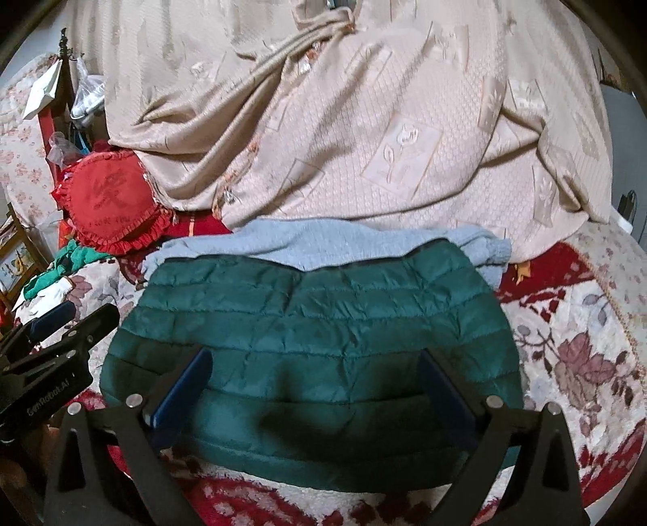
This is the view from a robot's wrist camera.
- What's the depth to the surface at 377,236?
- 42.1cm
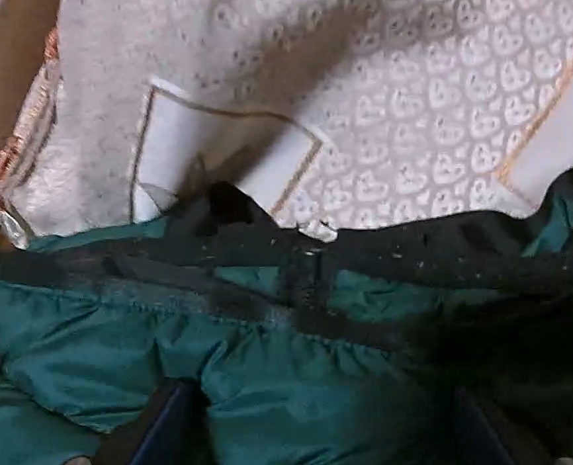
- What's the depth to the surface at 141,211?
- 17.1cm
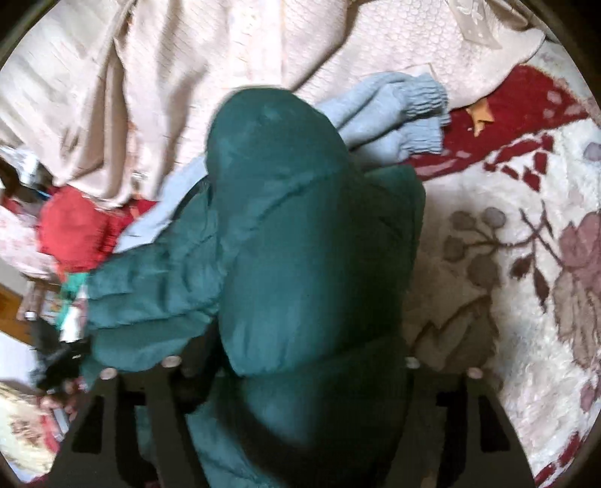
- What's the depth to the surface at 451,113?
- 19.4cm
